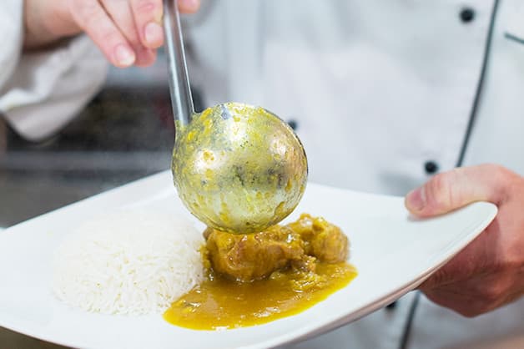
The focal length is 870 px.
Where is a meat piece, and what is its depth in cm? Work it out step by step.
Position in the image: (275, 249)
Edges: (209, 257), (347, 240)
Size in the image = sqrt((347 - 209)^2 + (257 - 240)^2) = 139 px
True size: about 9.1 cm
Depth = focal length * true size / size in the image = 870 * 9.1 / 139 = 57.0 cm
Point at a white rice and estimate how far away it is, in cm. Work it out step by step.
Position in the image: (128, 263)
Edges: (54, 276), (198, 251)
Size in the image = sqrt((198 - 54)^2 + (276 - 251)^2) = 146 px
True size: about 9.5 cm
Depth = focal length * true size / size in the image = 870 * 9.5 / 146 = 56.6 cm
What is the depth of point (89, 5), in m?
0.665
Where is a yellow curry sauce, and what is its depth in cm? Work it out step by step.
Position in the image: (267, 290)
Edges: (165, 318), (345, 255)
Size in the image = sqrt((345 - 165)^2 + (318 - 255)^2) = 191 px
True size: about 11.9 cm
Depth = focal length * true size / size in the image = 870 * 11.9 / 191 = 54.2 cm
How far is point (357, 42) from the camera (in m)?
0.762
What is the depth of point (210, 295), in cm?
55.2
